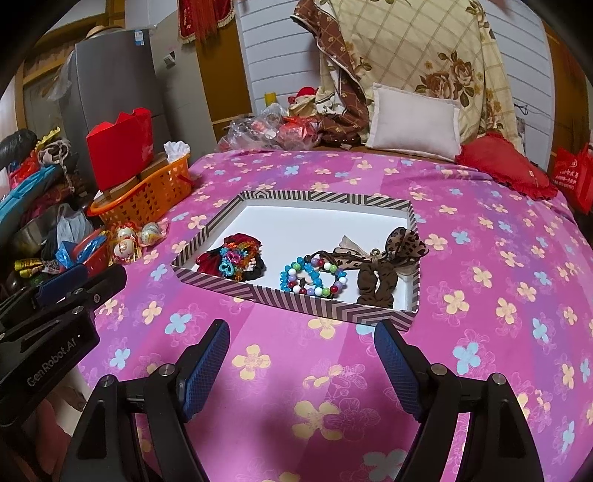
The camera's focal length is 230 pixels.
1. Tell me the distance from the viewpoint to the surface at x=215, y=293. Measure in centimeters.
30 cm
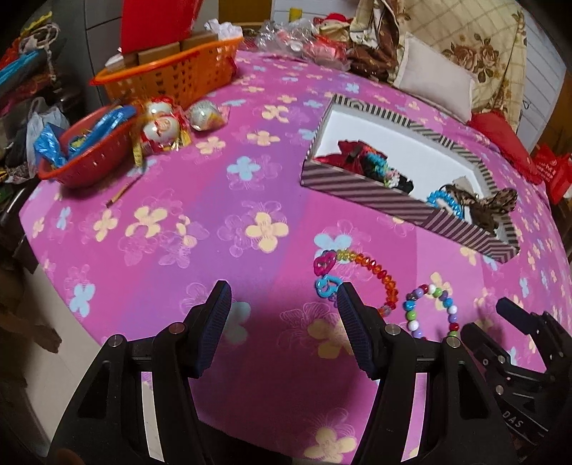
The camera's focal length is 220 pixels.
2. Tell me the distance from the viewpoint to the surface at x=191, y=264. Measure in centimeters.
17 cm
